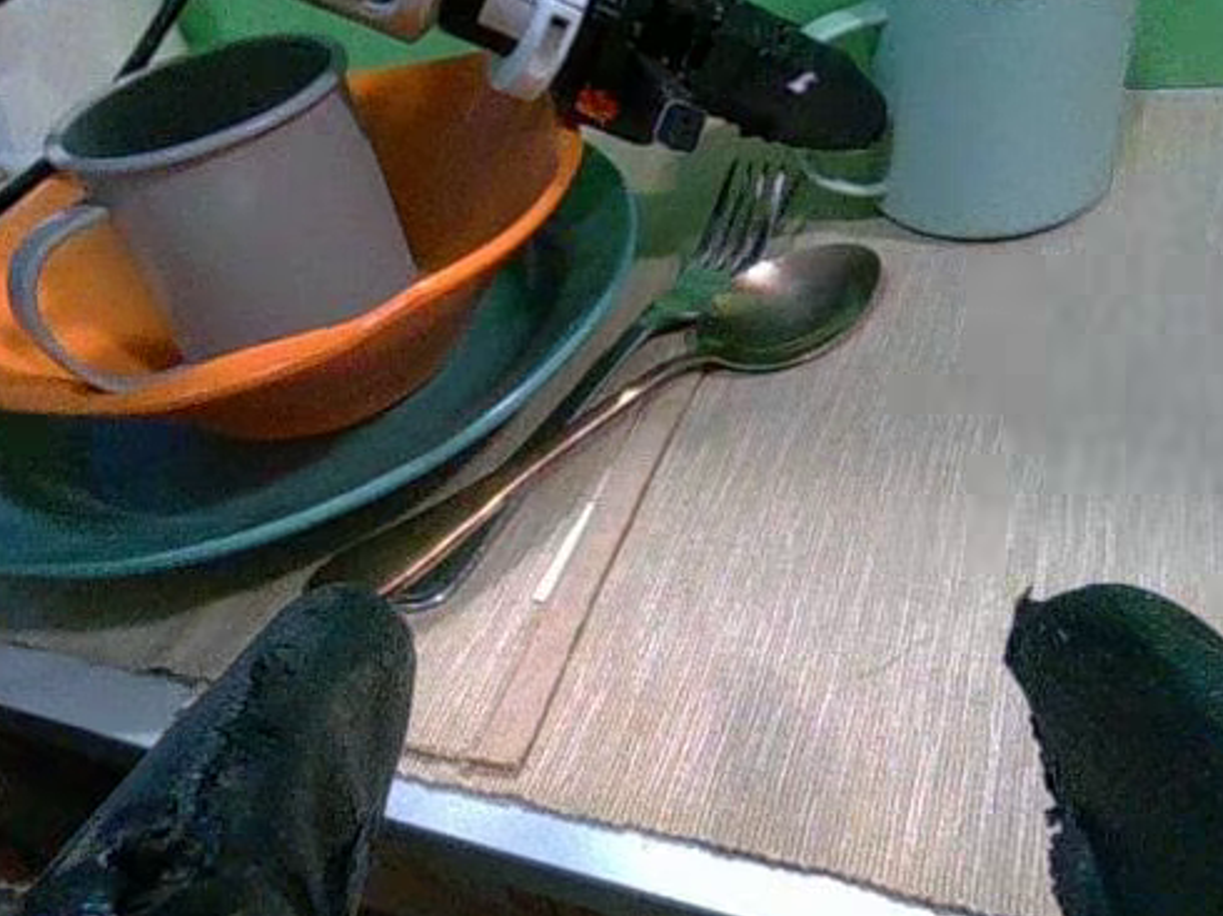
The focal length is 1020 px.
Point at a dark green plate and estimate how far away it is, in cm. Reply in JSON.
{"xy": [223, 497], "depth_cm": 28.3}
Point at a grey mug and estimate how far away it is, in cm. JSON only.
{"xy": [258, 198], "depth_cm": 26.0}
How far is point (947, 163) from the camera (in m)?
0.297
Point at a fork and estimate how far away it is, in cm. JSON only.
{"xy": [710, 278], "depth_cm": 31.7}
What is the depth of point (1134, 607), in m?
0.083
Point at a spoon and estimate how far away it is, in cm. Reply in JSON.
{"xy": [784, 310], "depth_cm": 30.1}
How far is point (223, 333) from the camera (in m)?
0.272
